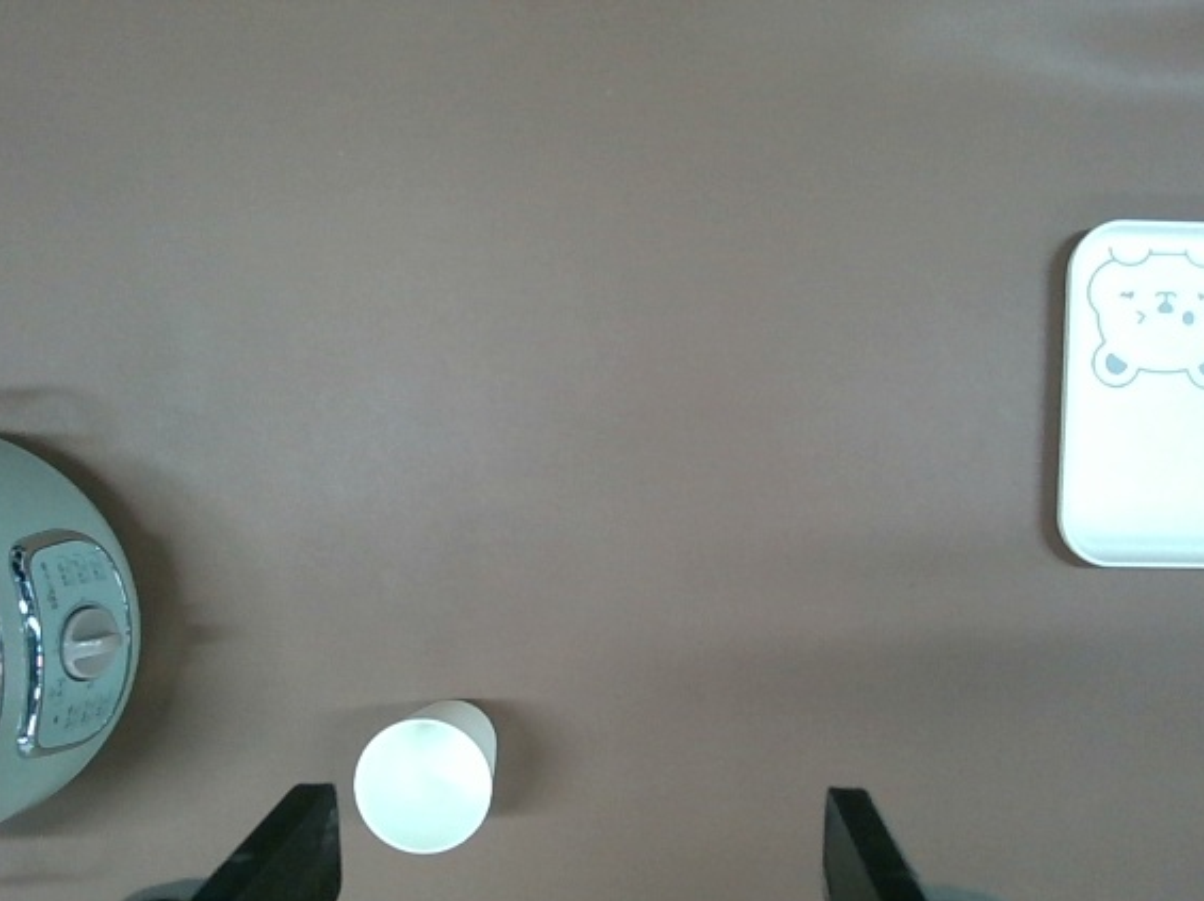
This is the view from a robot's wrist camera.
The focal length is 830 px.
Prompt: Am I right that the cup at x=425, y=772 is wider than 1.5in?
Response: Yes.

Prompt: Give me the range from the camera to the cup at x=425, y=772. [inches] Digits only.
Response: 18.1

